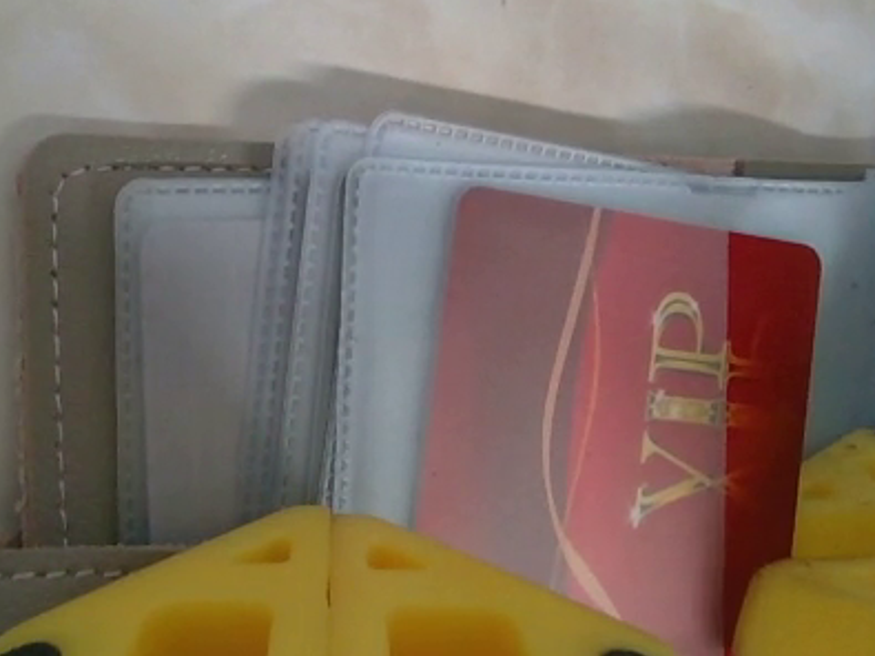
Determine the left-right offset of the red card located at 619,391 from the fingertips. right 3.5 cm
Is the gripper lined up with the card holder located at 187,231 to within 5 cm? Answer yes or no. yes
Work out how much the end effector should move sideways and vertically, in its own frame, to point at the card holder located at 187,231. left 1.5 cm and up 3.2 cm
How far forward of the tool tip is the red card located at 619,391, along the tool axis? 1.7 cm
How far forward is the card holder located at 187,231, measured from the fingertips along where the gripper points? 1.4 cm
